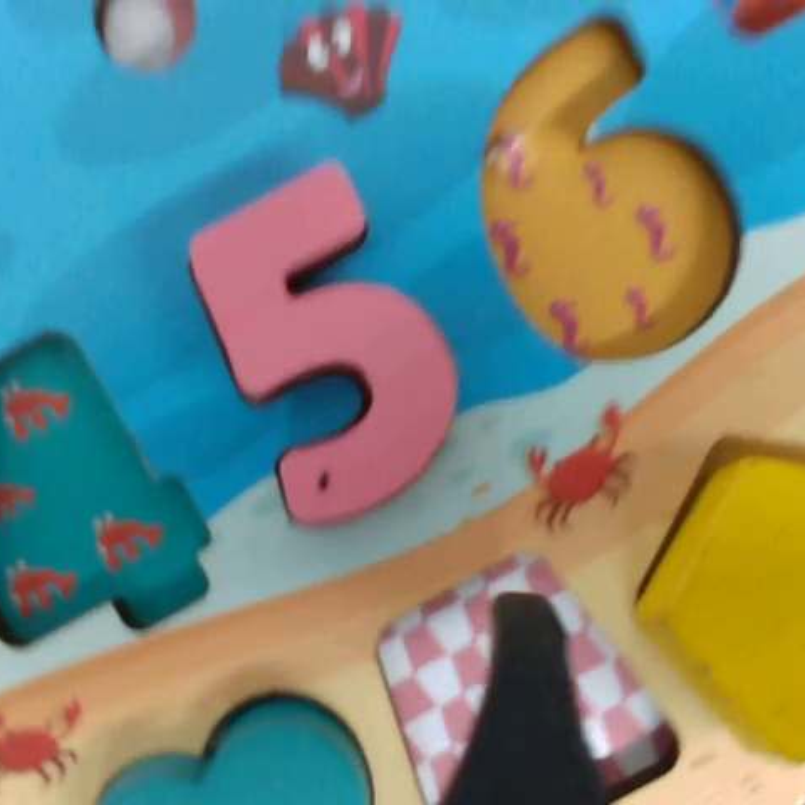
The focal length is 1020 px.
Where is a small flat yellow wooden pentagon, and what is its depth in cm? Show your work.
Pixel: (794, 604)
Endpoints: (781, 443), (781, 755)
Apparent span = 755 - 443 = 312 px
True span ~ 3.7 cm
Depth = focal length * true span / apparent span = 1020 * 3.7 / 312 = 12.1 cm
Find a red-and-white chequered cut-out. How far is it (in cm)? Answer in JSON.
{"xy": [443, 646], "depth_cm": 13.6}
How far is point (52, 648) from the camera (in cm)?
13.3
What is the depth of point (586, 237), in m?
0.130
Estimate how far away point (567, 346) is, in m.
0.130
